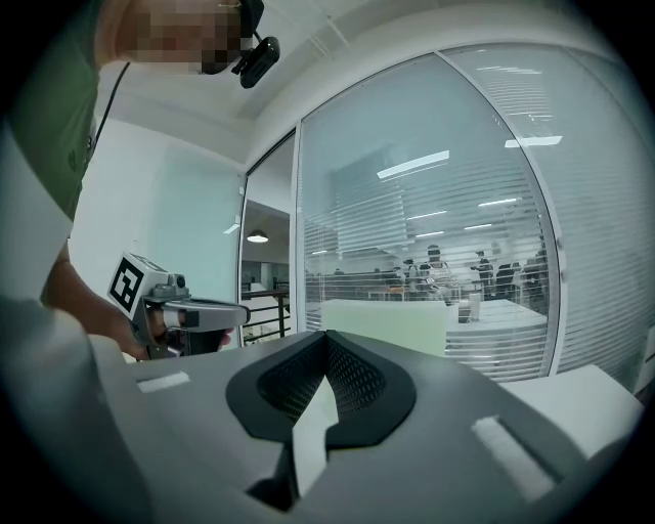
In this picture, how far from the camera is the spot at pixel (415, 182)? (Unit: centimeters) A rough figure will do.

around 49 centimeters

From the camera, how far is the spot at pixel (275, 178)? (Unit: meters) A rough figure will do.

around 1.64 meters

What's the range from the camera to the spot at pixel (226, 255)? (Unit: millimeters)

around 1312 millimeters

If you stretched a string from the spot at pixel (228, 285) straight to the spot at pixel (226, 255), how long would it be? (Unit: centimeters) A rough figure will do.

around 28 centimeters

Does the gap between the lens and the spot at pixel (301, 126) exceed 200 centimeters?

no

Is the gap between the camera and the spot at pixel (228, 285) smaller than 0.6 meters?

no

